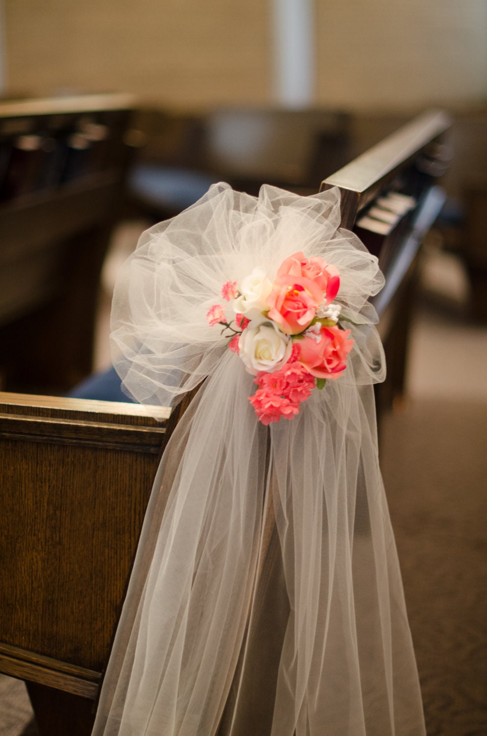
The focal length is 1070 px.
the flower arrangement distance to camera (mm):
1154
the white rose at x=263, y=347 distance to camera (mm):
1160
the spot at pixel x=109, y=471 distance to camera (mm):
1380
